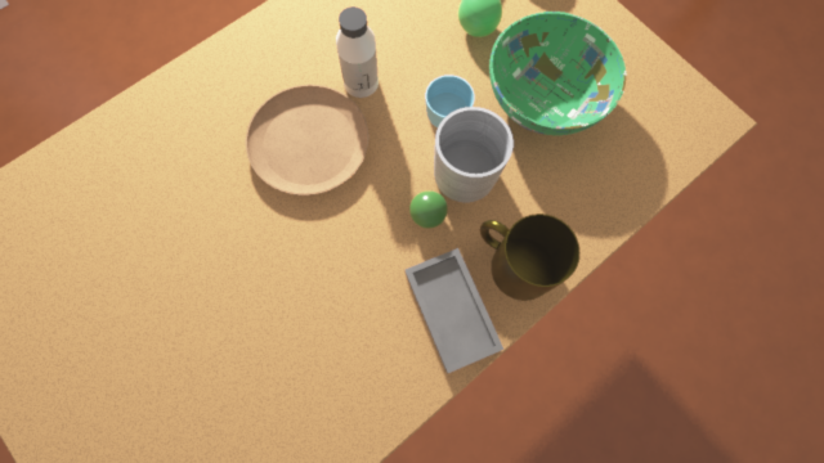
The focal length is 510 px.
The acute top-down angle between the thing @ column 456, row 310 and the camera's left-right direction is 68 deg.
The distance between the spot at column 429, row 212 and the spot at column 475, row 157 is 109mm.
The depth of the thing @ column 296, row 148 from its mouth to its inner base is 13mm.
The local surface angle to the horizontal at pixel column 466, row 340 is 0 deg.
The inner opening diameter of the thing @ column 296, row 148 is 142mm.
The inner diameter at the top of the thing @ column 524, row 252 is 72mm.
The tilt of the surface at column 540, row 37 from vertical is 31 deg.
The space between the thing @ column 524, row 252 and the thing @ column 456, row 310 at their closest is 25mm.
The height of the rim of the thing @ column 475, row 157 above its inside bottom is 80mm.
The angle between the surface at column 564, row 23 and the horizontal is 79 deg.
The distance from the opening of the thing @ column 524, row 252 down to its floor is 81mm.
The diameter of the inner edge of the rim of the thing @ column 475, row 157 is 75mm.
